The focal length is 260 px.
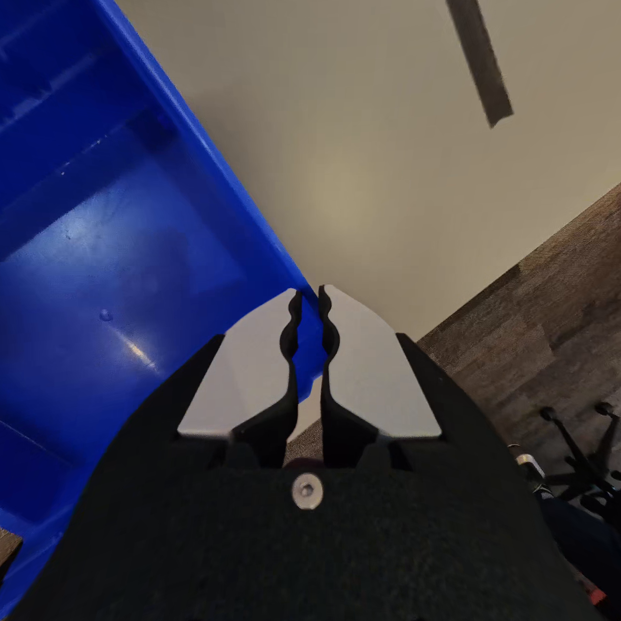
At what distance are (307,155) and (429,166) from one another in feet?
0.363

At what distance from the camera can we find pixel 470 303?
3.658 feet

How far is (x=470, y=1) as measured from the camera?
200 millimetres

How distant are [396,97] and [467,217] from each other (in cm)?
12.4

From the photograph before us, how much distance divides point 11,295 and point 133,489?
0.239 meters

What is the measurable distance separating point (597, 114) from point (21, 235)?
0.498 metres

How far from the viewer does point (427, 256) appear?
0.257 m

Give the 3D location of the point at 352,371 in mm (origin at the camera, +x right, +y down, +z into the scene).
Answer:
(13, 19, 80)

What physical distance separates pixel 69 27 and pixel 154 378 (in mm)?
222

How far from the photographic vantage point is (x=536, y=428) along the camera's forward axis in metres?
1.443

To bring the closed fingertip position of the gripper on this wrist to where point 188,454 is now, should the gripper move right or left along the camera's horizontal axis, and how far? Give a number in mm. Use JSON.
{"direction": "left", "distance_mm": 26}

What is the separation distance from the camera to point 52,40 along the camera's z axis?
11.6 cm

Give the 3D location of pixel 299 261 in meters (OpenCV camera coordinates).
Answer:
(-0.009, -0.044, 0.233)

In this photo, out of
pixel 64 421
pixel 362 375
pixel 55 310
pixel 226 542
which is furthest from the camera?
pixel 64 421

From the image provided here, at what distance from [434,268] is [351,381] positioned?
8.90 inches

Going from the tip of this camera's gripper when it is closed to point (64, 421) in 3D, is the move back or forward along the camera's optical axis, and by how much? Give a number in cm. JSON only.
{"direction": "forward", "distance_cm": 8.6}

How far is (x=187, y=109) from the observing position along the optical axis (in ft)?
0.336

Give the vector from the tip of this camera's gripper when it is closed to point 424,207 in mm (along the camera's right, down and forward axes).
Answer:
(107, -86, 98)

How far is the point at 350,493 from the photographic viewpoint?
49mm

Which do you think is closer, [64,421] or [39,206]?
[39,206]

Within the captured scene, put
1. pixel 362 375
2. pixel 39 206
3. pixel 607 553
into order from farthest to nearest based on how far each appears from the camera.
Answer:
pixel 607 553 → pixel 39 206 → pixel 362 375

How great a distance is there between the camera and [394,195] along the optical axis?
0.233 m

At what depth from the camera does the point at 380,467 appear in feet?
0.183

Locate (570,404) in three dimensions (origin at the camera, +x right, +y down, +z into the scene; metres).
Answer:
(1.434, 0.516, 1.436)

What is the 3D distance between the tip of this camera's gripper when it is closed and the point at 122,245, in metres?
0.156

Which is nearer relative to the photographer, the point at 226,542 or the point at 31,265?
the point at 226,542

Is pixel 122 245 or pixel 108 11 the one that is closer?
pixel 108 11
